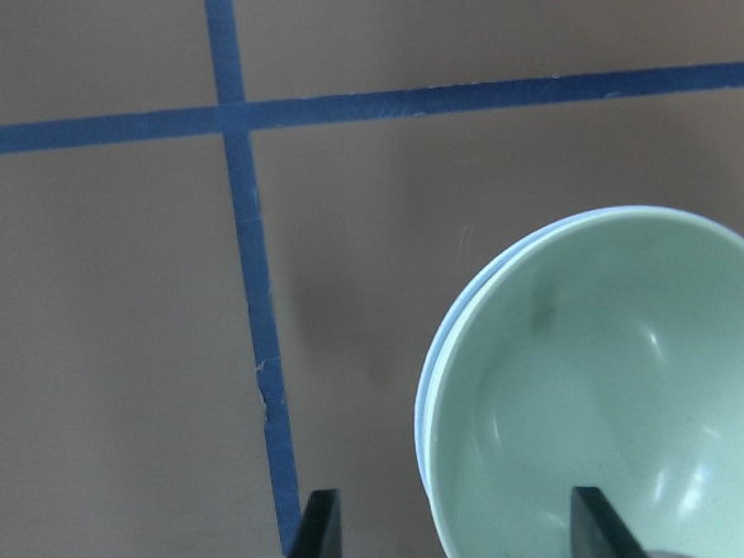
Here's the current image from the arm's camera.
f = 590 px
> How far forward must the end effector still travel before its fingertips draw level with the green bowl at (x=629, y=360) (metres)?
Around 0.077m.
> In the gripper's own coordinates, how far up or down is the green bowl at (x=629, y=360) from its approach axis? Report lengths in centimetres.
Up by 2.8cm.
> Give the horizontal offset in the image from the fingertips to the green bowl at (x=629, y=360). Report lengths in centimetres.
Right by 7.4cm.
